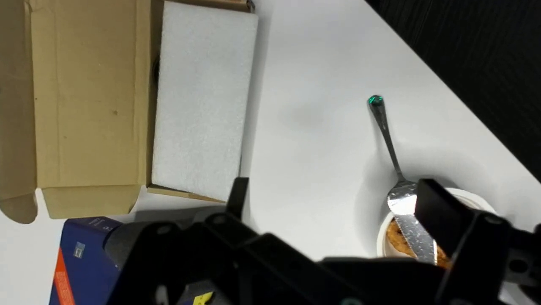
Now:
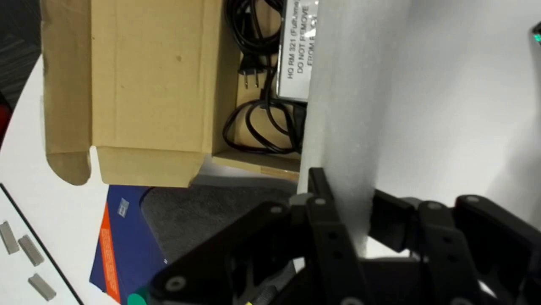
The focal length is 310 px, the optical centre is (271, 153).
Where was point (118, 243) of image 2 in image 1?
[75, 282]
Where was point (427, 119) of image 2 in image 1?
[316, 156]
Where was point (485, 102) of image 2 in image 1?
[348, 144]
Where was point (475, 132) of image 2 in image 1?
[345, 162]
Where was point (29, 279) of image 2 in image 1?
out of view
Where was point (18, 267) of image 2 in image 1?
out of view
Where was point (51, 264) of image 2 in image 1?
out of view
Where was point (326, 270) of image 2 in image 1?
on the gripper
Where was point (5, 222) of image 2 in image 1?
out of view
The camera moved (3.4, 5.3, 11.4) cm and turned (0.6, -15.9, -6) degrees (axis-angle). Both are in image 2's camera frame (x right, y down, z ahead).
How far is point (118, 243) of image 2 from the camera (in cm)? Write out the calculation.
Same point in image 1: (75, 282)
Lens distortion: small
Corrected for the turn = (75, 282) rotated by (-0.6, 15.9, 6) degrees = (169, 255)
Disparity in x = 169 - 118 = 51 px
Pixels from centre = 169 - 271 = -102 px
Depth = (focal length * move right - pixels from centre * move ahead) / disparity = (310 * 3.4 - (-102) * 11.4) / 51 = (1054 - (-1162.8)) / 51 = 2216.8 / 51 = 43.5 cm
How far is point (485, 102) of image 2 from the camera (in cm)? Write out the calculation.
Same point in image 1: (348, 144)
Lens distortion: small
Corrected for the turn = (348, 144) rotated by (-0.6, 15.9, 6) degrees = (449, 160)
Disparity in y = 160 - 102 = 58 px
Pixels from centre = 160 - 153 = 7 px
Depth = (focal length * move down - pixels from centre * move ahead) / disparity = (310 * 5.3 - 7 * 11.4) / 58 = (1643 - 79.8) / 58 = 1563.2 / 58 = 27.0 cm
